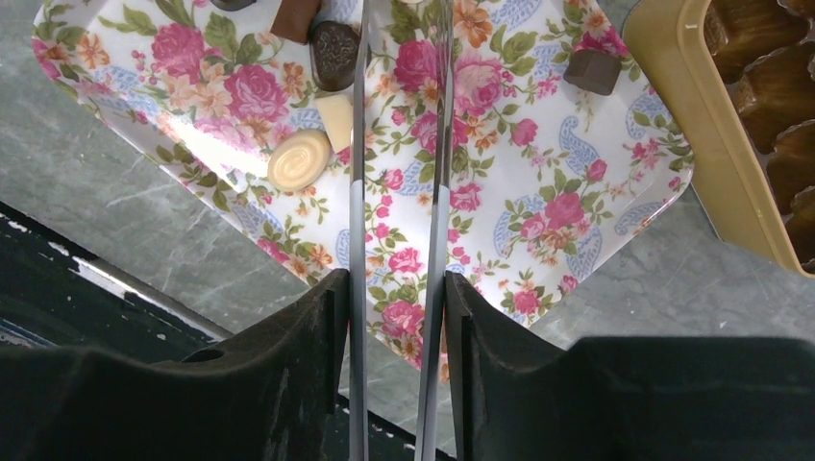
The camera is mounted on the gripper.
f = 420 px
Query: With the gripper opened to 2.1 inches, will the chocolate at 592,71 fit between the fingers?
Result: yes
